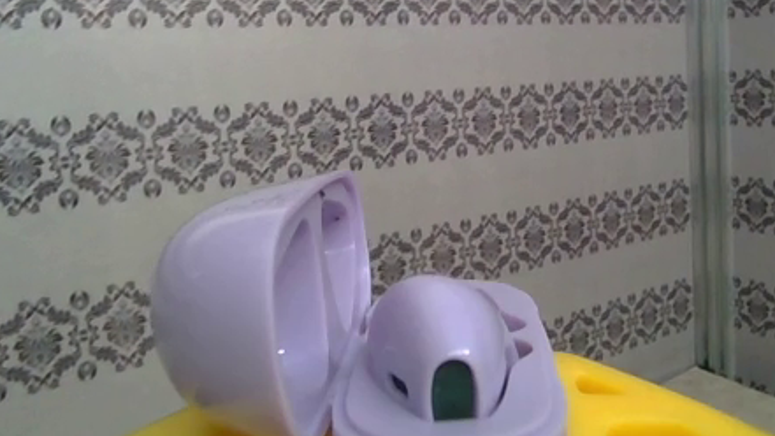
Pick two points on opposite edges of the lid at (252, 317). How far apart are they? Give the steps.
Real size ≈ 2.5 cm
Edges: (221, 419), (295, 181)
Apparent size = sqrt((295 - 221)^2 + (419 - 181)^2) = 249 px
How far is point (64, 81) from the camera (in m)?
0.52
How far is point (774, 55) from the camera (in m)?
0.82
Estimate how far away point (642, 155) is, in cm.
85.4
